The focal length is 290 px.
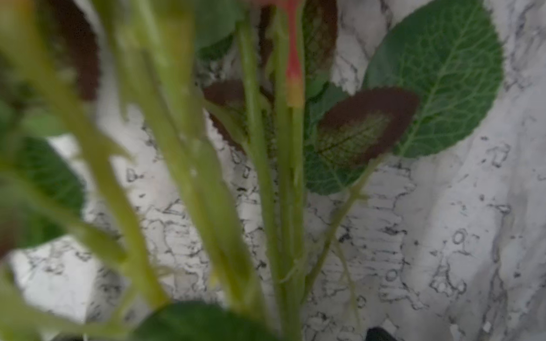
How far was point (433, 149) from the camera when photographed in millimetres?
109

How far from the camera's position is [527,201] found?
0.439 ft

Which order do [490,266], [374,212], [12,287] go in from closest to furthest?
[12,287] < [374,212] < [490,266]

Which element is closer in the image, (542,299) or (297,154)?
(297,154)

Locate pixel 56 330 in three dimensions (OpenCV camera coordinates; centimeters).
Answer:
(-6.9, 4.8, 8.1)

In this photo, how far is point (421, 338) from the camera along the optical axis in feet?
0.439

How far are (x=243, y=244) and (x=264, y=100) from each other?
0.043m

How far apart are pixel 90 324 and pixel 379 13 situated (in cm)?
13.3

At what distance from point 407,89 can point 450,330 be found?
101 mm

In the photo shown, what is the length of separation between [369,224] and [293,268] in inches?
1.27

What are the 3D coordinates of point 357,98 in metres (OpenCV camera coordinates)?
(0.025, -0.021, 0.099)

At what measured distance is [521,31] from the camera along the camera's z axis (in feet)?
0.383

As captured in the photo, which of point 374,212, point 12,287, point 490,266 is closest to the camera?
point 12,287

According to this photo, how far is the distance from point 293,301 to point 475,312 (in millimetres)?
86

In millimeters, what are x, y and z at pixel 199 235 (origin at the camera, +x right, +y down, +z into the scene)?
(-24, 19, 89)

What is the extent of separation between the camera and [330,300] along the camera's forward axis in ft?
0.381

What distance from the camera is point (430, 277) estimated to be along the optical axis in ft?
0.420

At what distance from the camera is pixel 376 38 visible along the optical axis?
3.98 inches

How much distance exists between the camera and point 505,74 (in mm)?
118

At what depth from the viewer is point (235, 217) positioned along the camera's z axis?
9.1cm

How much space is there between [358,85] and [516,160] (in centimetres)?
7.2

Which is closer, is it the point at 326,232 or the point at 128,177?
the point at 128,177

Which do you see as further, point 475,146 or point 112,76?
point 475,146
